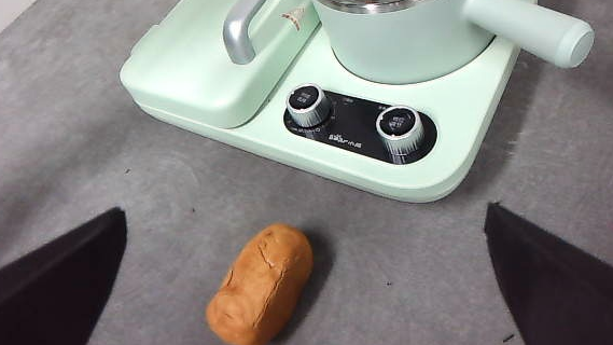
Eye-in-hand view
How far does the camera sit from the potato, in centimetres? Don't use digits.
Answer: thirty-four centimetres
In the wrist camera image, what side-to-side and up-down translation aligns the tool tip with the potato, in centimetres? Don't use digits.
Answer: left by four centimetres and down by eighteen centimetres
